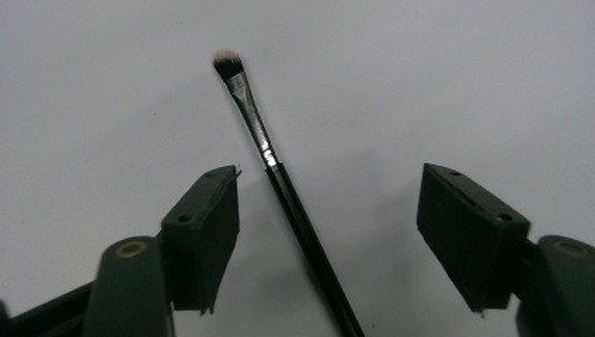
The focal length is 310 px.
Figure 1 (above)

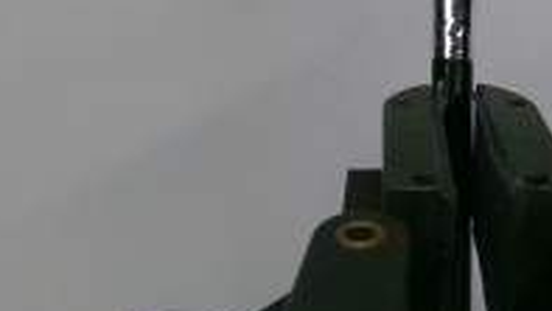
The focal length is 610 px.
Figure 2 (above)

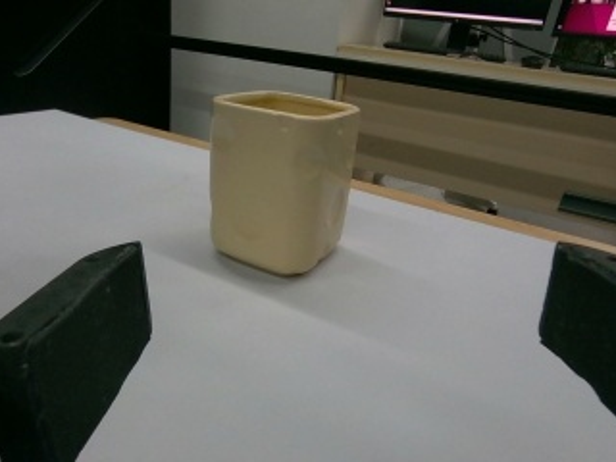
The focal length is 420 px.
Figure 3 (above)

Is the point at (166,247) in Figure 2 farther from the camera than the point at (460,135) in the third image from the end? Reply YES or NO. YES.
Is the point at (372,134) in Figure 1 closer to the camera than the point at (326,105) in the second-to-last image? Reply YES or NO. YES.
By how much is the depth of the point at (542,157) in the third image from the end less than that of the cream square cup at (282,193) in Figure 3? 134 millimetres.
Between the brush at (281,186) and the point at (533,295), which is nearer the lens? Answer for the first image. The point at (533,295).
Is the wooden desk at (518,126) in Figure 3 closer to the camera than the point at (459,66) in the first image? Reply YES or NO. NO.
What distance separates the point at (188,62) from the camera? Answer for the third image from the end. 132 millimetres.
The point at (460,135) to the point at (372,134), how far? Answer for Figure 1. 36 millimetres.
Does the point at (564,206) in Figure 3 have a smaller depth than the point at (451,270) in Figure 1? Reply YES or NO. NO.
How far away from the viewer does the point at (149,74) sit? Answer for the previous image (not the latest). 230 millimetres.
